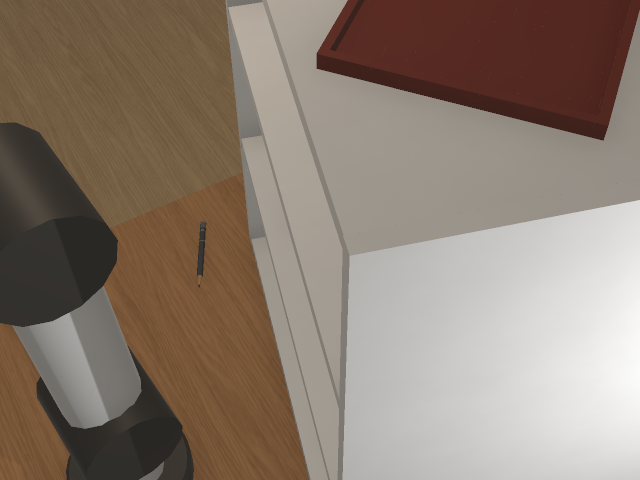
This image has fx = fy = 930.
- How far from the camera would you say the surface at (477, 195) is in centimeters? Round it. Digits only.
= 54
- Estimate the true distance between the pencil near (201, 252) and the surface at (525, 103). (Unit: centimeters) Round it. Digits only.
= 74
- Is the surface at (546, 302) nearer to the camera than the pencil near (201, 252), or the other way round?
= surface at (546, 302)
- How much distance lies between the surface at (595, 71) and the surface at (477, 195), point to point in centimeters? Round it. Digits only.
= 13
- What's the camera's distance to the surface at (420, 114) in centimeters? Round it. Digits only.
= 58
